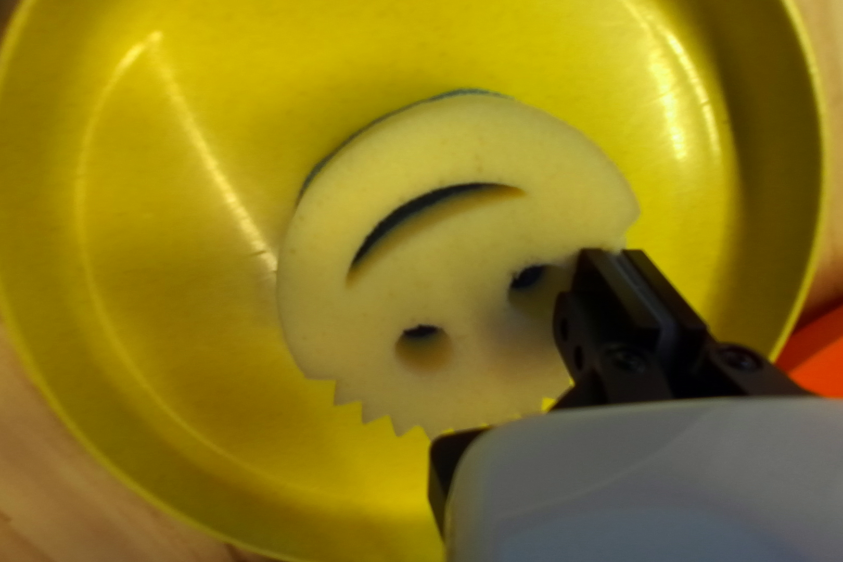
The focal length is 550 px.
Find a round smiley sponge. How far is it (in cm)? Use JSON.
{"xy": [455, 205], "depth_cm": 14.4}
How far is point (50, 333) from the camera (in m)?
0.17
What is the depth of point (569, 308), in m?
0.14
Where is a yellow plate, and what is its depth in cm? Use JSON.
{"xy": [174, 104], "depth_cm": 16.2}
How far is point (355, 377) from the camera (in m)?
0.16
